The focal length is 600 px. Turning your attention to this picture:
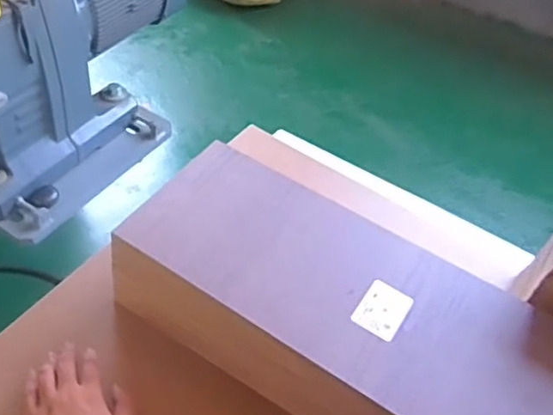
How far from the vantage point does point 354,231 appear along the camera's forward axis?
67.4 cm

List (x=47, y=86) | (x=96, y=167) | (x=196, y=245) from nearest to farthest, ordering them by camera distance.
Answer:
(x=196, y=245)
(x=47, y=86)
(x=96, y=167)

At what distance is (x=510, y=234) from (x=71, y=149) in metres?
1.64

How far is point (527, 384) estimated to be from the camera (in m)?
0.57

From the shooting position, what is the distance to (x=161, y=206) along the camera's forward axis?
0.65 meters

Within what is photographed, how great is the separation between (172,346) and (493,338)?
1.056 feet

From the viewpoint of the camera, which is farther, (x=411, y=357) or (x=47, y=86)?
(x=47, y=86)

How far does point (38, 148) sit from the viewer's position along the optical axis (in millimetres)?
1167

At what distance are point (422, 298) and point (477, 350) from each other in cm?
6.8

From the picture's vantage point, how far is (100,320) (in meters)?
0.68

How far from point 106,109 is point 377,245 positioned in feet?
2.83

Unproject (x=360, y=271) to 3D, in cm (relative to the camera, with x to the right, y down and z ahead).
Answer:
(8.1, 6.6, 63.8)

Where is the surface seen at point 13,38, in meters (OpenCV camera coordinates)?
(-0.466, -0.300, 1.013)

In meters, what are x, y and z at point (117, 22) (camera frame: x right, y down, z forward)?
(-0.358, -0.410, 1.313)

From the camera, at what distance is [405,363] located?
563mm

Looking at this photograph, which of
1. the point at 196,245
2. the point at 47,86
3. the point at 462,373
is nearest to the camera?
the point at 462,373

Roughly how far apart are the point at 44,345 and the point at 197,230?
0.23m

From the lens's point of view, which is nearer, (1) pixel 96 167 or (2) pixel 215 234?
(2) pixel 215 234

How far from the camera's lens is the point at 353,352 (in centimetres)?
56.2

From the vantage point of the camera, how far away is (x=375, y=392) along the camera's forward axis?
0.54 m

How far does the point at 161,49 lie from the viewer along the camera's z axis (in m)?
2.62

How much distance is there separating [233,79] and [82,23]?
139.8cm

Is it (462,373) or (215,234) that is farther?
(215,234)
